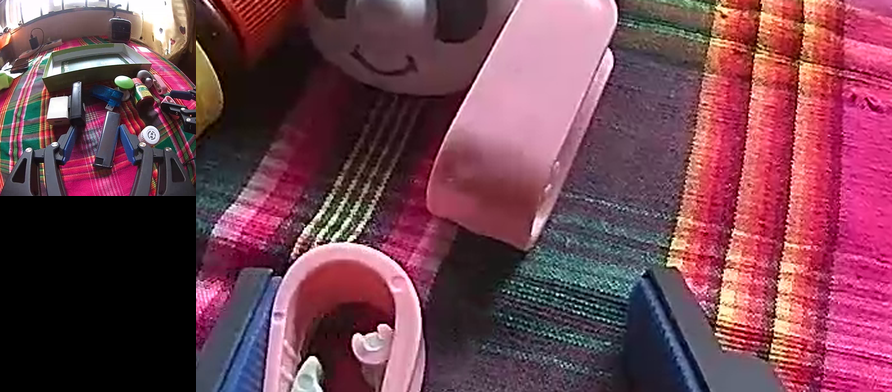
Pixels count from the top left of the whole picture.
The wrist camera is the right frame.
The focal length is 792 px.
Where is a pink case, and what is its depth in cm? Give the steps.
Position in the image: (522, 116)
Endpoints: (473, 81), (586, 131)
Size in pixels = sqrt((586 - 473)^2 + (131 - 81)^2) = 124 px
Physical size: about 2.0 cm
Depth = focal length * physical size / size in pixels = 792 * 2.0 / 124 = 12.8 cm
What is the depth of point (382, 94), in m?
0.15
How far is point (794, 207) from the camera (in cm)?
13.7
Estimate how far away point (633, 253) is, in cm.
13.3
